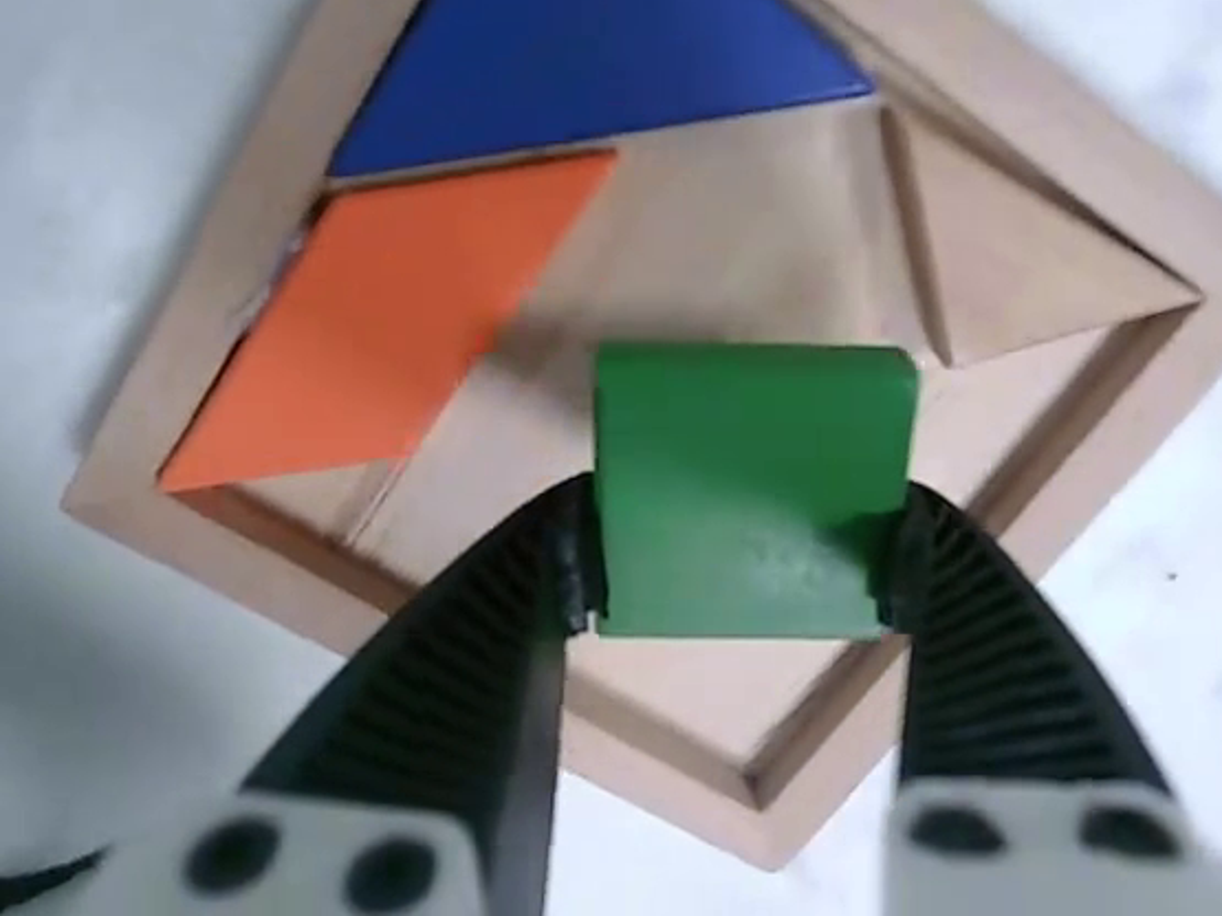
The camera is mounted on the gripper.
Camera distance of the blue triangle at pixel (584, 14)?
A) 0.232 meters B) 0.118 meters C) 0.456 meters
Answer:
B
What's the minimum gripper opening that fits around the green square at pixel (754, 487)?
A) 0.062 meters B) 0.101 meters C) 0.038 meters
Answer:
C
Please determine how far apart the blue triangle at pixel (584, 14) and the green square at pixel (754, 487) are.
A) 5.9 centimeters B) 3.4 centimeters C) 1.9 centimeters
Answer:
A
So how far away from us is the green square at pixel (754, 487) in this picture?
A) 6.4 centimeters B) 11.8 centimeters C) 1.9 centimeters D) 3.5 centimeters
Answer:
B
